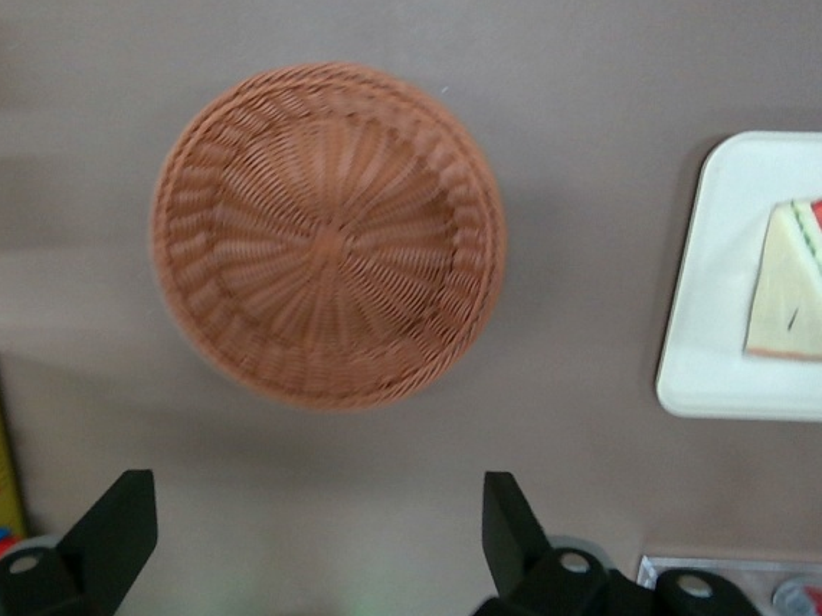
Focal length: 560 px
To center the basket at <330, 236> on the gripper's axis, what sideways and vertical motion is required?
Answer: left by 17 millimeters / up by 53 millimeters
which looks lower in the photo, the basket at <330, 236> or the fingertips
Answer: the fingertips
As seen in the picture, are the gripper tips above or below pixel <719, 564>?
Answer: above
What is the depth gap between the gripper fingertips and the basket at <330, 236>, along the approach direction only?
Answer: 356 millimeters
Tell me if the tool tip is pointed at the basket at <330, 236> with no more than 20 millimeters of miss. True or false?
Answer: false
